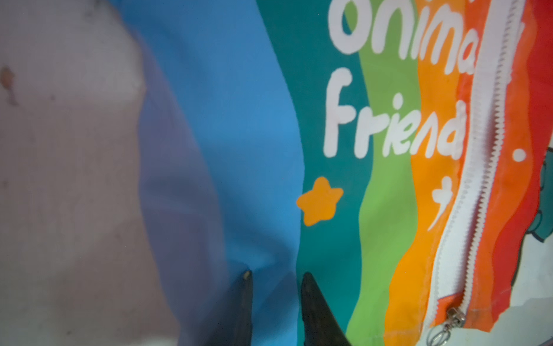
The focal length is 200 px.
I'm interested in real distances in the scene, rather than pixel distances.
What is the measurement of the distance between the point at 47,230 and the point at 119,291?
3.3 cm

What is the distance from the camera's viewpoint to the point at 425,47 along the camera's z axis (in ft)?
0.330

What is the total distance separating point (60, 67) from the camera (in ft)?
0.203

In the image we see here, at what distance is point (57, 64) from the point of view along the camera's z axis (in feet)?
0.202

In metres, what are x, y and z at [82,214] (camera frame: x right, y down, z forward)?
(-0.071, 0.014, 0.071)

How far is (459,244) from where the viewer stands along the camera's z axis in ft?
0.495

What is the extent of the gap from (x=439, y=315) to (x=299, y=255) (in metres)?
0.147

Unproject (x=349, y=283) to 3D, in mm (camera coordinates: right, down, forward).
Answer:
(42, 59, 114)

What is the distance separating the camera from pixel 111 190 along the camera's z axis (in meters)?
0.073

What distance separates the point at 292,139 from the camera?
0.084 metres

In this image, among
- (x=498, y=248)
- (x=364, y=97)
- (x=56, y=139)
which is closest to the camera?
(x=56, y=139)

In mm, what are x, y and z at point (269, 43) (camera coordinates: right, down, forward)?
(-3, -45, 73)

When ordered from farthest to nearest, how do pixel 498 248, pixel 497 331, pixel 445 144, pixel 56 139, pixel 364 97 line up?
pixel 497 331
pixel 498 248
pixel 445 144
pixel 364 97
pixel 56 139

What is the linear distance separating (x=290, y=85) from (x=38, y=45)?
0.266 ft

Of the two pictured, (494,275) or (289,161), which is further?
(494,275)

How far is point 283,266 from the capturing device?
9.8 centimetres

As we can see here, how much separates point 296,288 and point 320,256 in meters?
0.019

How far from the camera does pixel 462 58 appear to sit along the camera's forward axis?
0.367 feet

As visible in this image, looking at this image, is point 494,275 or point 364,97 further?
point 494,275

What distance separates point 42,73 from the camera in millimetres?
61

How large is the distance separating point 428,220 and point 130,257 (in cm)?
16.7

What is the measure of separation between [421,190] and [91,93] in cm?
16.6

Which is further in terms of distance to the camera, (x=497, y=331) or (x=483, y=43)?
(x=497, y=331)
